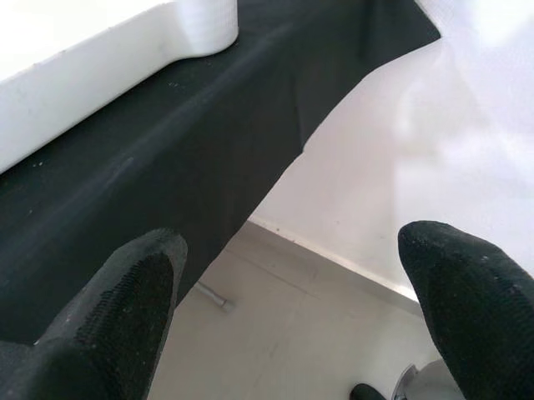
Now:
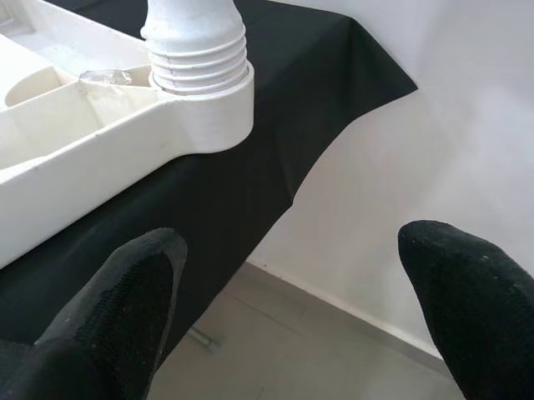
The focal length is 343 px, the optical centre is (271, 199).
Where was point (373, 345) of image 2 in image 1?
[381, 305]
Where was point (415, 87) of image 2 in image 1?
[439, 35]
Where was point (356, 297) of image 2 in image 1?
[367, 258]
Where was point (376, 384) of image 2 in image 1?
[383, 342]
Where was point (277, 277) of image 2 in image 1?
[288, 238]
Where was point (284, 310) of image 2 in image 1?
[294, 270]
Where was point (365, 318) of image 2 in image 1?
[374, 279]
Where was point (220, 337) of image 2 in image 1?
[232, 294]
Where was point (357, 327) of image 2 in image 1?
[366, 288]
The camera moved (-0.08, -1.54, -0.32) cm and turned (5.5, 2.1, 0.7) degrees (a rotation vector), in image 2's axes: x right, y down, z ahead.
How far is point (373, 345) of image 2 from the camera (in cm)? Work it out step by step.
Match in image 1: (381, 305)
Lens distortion: small
With the camera's turn undone = (381, 305) rotated by (-5.5, -2.1, -0.7) degrees = (372, 340)
Disparity in y = 340 - 345 = -5 px, too small to triangulate
Depth by eye ≈ 83.5 cm
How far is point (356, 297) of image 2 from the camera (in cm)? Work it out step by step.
Match in image 1: (367, 258)
Lens distortion: small
With the camera's turn undone = (367, 258) rotated by (-5.5, -2.1, -0.7) degrees = (356, 291)
Disparity in y = 291 - 297 = -6 px, too small to triangulate
Depth by eye ≈ 82.9 cm
